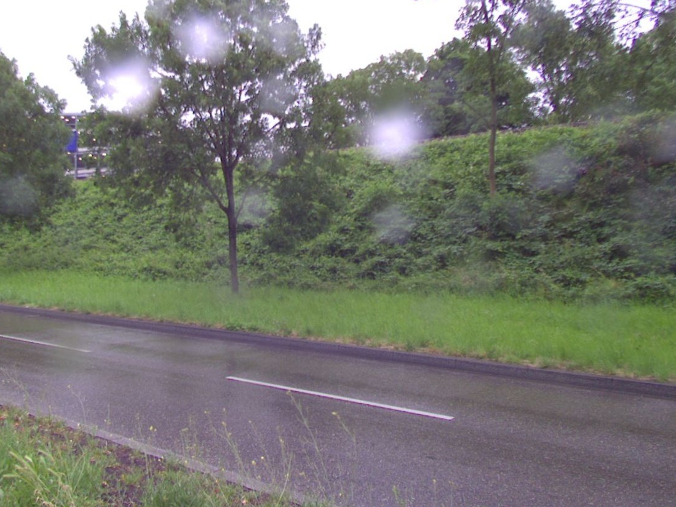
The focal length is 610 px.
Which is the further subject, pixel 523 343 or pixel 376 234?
pixel 376 234

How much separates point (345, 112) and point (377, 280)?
17.1ft

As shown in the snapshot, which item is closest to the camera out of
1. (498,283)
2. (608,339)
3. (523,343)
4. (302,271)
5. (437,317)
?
(523,343)

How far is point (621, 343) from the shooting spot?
32.3 ft

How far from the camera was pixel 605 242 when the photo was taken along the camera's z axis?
720 inches

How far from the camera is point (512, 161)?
23.5 metres

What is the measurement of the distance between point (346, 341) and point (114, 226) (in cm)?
2341

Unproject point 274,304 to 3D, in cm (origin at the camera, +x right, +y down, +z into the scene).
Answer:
(-151, 116, 1435)

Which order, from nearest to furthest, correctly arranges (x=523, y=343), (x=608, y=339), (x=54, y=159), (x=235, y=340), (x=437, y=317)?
(x=523, y=343), (x=608, y=339), (x=235, y=340), (x=437, y=317), (x=54, y=159)

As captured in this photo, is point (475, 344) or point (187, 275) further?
point (187, 275)

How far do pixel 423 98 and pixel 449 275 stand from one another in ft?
16.2

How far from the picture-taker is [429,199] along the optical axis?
2272cm

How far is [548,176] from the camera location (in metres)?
21.5

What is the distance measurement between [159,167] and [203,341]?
247 inches

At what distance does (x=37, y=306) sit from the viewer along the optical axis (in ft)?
52.7

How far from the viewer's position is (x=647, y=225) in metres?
17.8

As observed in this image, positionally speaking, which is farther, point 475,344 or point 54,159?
point 54,159

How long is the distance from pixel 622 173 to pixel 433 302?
7.31 meters

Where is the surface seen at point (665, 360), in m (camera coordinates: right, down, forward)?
(4.18, 1.34, 8.90)

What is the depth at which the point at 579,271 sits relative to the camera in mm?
15946

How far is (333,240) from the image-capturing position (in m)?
21.5

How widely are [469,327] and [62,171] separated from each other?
23500mm

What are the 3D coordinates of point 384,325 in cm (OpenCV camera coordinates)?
(81, 126, 1151)
